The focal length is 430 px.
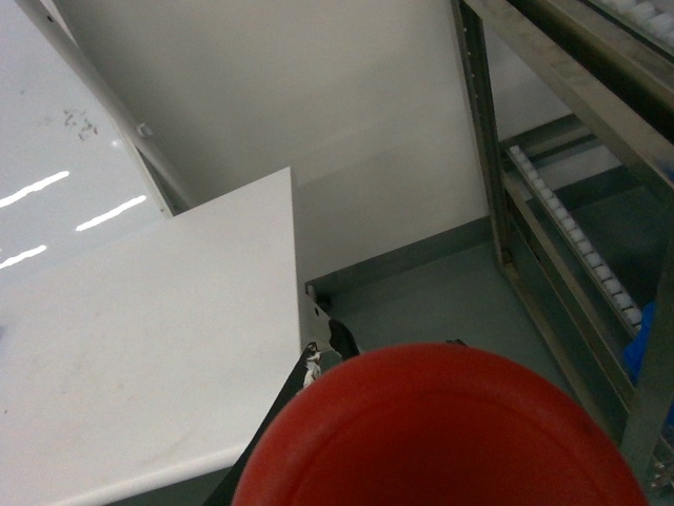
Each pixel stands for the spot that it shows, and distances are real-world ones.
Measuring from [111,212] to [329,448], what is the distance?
0.869 m

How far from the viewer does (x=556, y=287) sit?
95.2 cm

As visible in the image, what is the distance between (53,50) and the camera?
70.0cm

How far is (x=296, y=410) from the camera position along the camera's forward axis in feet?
0.241

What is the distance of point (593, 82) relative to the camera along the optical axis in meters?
0.383

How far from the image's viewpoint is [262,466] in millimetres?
69

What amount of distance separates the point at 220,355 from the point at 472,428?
466 millimetres

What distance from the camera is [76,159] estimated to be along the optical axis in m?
0.767

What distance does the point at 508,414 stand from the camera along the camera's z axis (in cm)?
6.9

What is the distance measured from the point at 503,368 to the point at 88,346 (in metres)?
0.675

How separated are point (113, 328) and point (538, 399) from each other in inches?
26.19

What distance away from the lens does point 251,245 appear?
0.625 m

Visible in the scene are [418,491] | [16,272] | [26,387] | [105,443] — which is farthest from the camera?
[16,272]

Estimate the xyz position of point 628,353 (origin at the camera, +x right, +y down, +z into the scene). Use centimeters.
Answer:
(48.1, 15.7, 72.3)

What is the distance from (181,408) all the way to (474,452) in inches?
18.16

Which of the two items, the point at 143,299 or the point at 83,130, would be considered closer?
the point at 143,299

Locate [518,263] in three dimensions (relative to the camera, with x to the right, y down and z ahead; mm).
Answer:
(521, 2, 1293)

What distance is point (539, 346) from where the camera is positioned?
3.724ft

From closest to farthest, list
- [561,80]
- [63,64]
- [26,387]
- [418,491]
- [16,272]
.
[418,491] → [561,80] → [26,387] → [63,64] → [16,272]

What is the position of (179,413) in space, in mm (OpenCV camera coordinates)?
(-182, 164, 456)

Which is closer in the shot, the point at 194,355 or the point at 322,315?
the point at 194,355

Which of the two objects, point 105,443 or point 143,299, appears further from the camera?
point 143,299

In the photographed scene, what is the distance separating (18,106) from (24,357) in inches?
17.08
